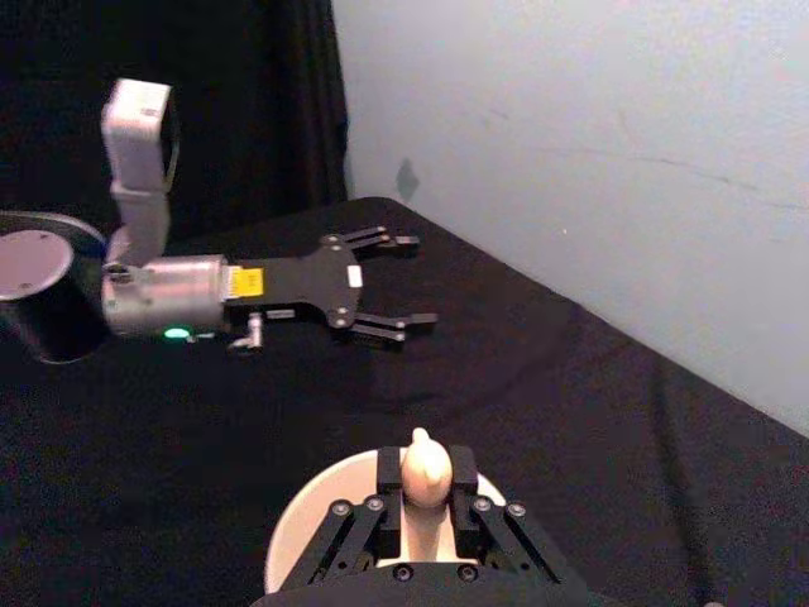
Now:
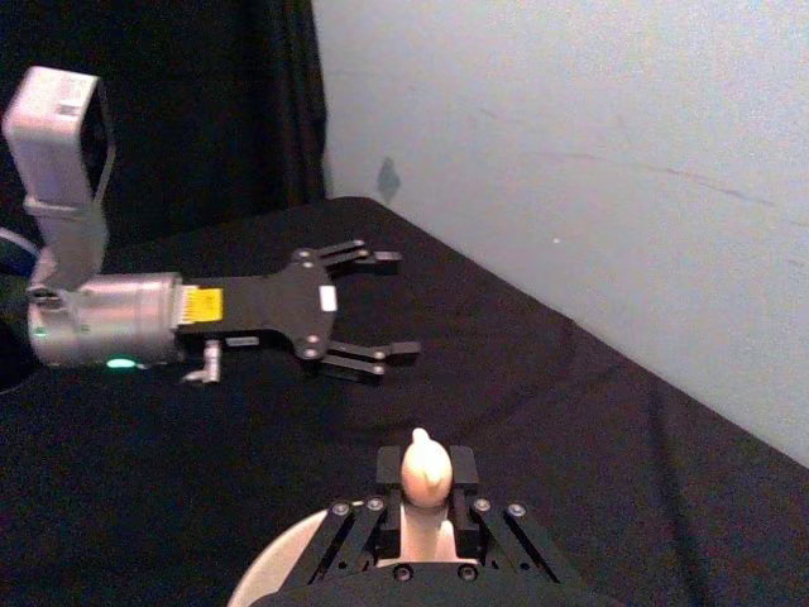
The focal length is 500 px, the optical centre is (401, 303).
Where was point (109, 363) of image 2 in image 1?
[166, 333]
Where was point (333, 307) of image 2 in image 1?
[359, 284]
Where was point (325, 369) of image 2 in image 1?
[353, 337]
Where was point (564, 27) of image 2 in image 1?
[566, 33]
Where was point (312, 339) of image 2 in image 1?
[342, 311]
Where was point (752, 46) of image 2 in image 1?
[733, 46]
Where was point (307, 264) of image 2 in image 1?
[336, 248]
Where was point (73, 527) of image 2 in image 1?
[134, 479]
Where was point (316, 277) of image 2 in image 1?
[344, 258]
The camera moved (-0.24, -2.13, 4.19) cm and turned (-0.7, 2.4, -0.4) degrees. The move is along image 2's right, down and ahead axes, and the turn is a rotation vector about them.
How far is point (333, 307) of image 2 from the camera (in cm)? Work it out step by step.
Same point in image 1: (359, 284)
Lens distortion: small
Without the rotation = (359, 284) rotated by (0.7, -2.4, 0.4) degrees = (338, 277)
Disparity in y = 277 - 307 = -30 px
Pixels from centre = 277 - 303 = -26 px
Depth = (focal length * move down - pixels from centre * move ahead) / disparity = (500 * (-2.13) - (-26) * 4.19) / (-30) = (-1065 - (-108.94)) / (-30) = -956.06 / (-30) = 31.9 cm
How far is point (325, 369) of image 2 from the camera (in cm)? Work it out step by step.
Same point in image 1: (353, 337)
Lens distortion: small
Without the rotation = (353, 337) rotated by (0.7, -2.4, 0.4) degrees = (332, 331)
Disparity in y = 331 - 369 = -38 px
Pixels from centre = 331 - 303 = 28 px
Depth = (focal length * move down - pixels from centre * move ahead) / disparity = (500 * (-2.13) - 28 * 4.19) / (-38) = (-1065 - 117.32) / (-38) = -1182.32 / (-38) = 31.1 cm
